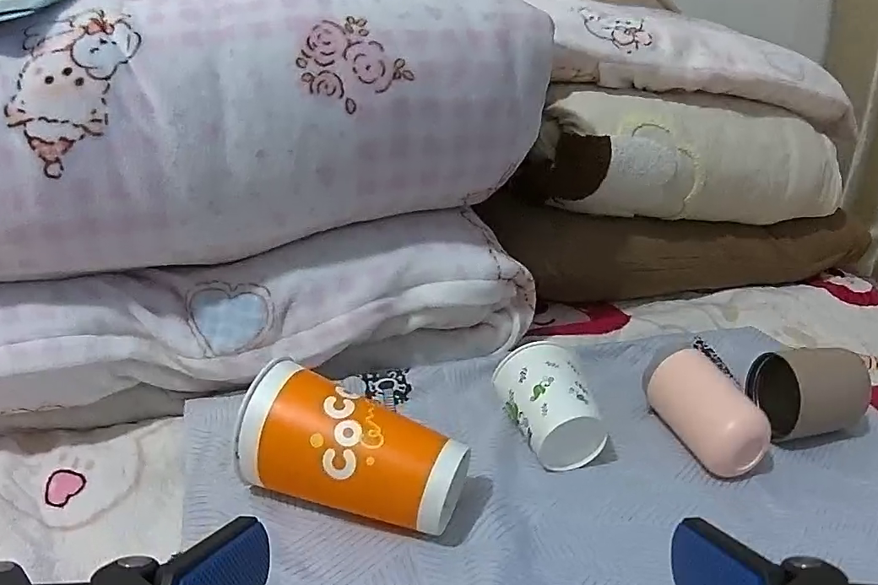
1. What is the distance between the camera and the pink cup near (688, 390)?
A: 101.5 cm
B: 47.2 cm
B
2. Is the orange cup near (322, 443)'s width bigger than 2.9 cm?
A: Yes
B: No
A
3. how long is the orange cup near (322, 443)
A: 14.4 cm
B: 7.1 cm
A
4. How far do you reckon the brown cup near (810, 390) is from the orange cup near (322, 443)?
A: 76.7 cm
B: 38.0 cm
C: 18.8 cm
B
5. Give the depth of the brown cup near (810, 390) relative to the camera.
A: 45.8 cm
B: 100.3 cm
A
